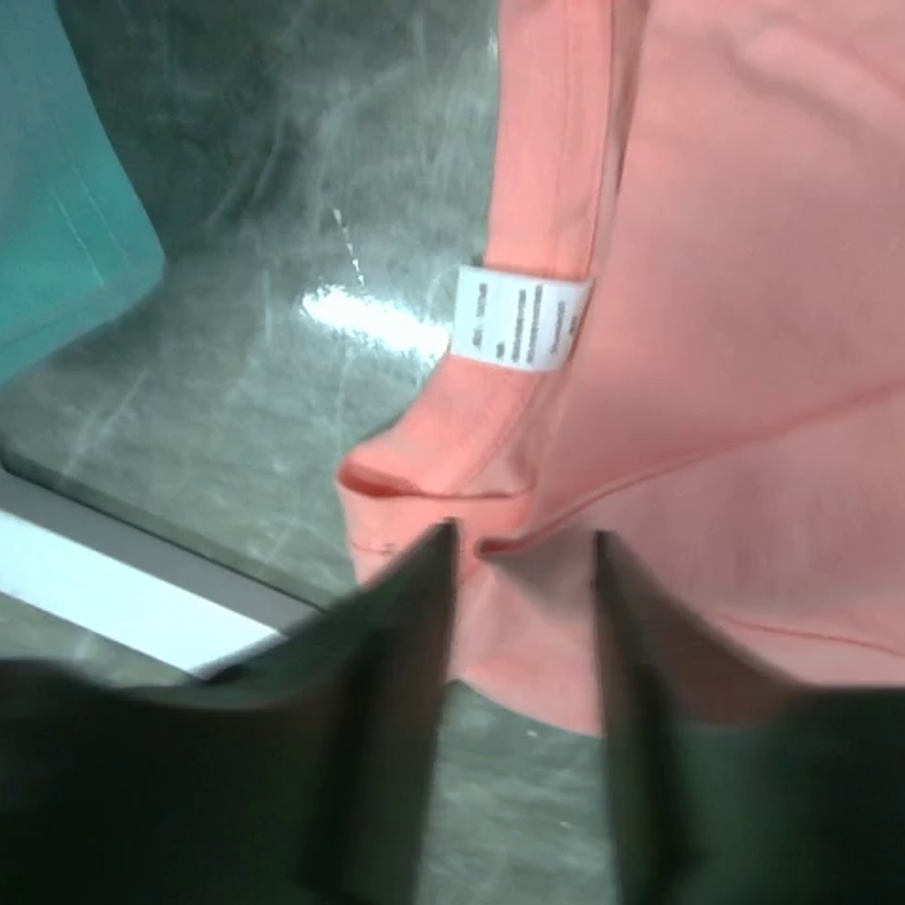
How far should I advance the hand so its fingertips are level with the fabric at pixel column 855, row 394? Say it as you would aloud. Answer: Six centimetres.
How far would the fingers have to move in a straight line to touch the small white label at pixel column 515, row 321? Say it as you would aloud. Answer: Seven centimetres.
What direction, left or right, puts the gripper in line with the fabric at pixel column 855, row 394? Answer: Right.
